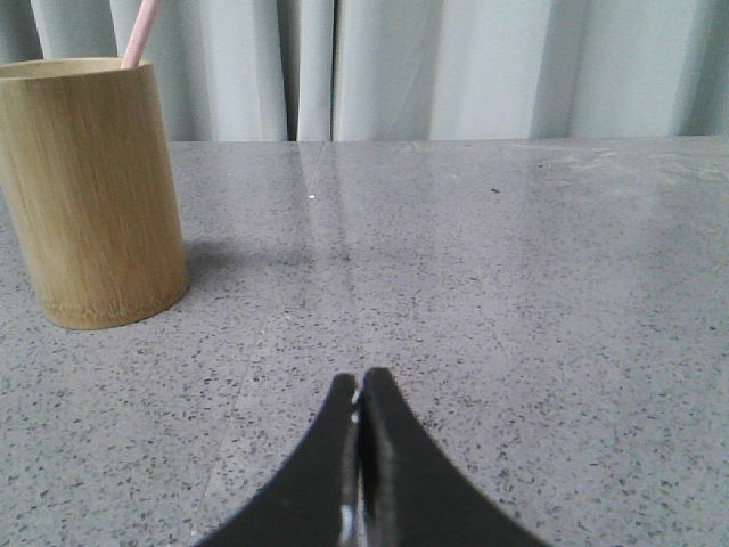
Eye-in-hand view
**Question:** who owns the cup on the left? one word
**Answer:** Unknown

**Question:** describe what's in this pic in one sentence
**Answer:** A wooden or bamboo cup with a thin pink stick in it stands on a speckled grey surface in front of a pale corrugated-looking backdrop, with dark gripper tips at the bottom edge.

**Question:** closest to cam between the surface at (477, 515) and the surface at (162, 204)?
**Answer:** The surface at (477, 515) is closer to the camera.

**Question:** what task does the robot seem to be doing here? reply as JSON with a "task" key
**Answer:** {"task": "possibly approaching or moving away from a wooden cup holding a pink stick; the gripper isn't touching it, so the exact task is unclear"}

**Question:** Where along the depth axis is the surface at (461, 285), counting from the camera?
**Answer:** I'd estimate 338 millimetres.

